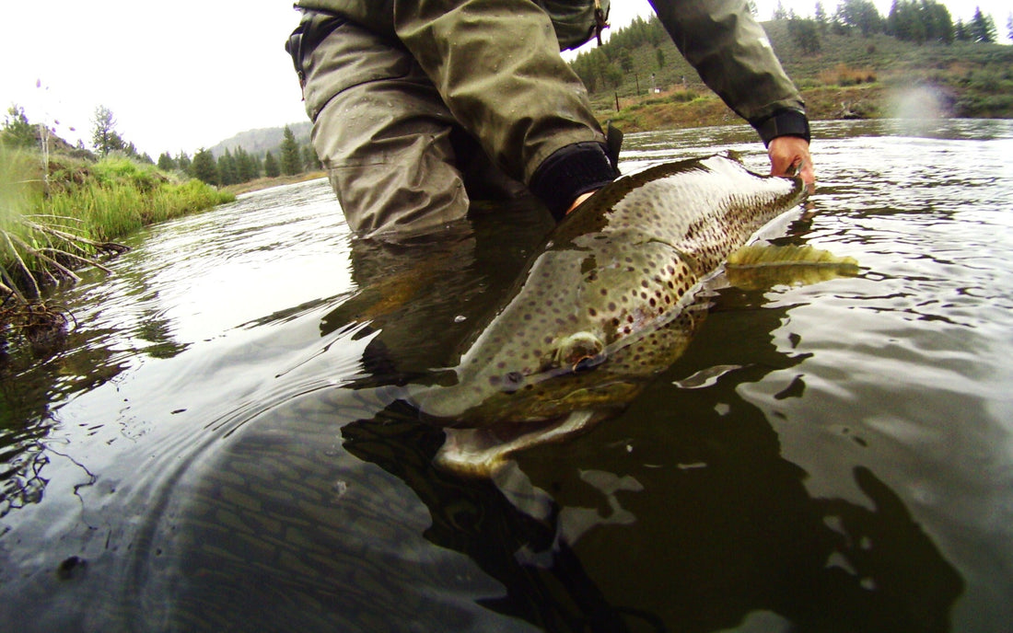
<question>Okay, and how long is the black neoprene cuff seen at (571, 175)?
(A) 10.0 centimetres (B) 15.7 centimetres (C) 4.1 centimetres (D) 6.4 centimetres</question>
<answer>(A) 10.0 centimetres</answer>
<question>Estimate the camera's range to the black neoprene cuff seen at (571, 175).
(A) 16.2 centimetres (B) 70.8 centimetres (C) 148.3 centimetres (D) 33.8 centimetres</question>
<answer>(B) 70.8 centimetres</answer>
